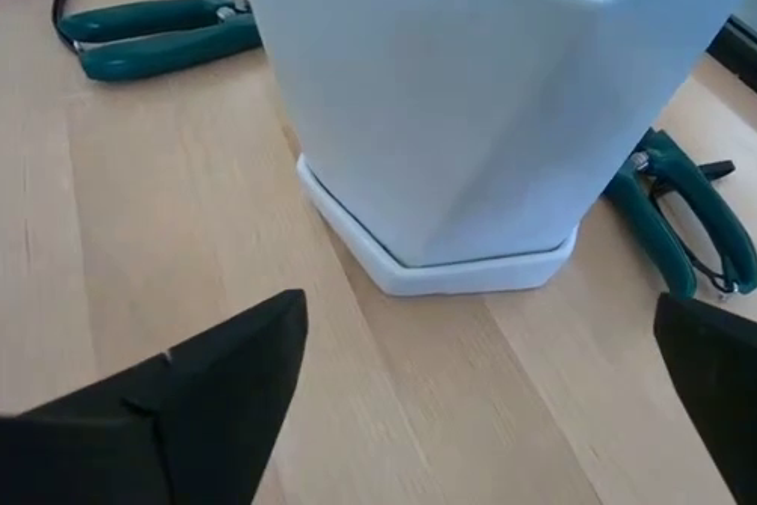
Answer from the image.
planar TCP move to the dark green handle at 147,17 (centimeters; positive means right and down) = -17.2, -7.1
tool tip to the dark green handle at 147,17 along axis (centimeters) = 19.4
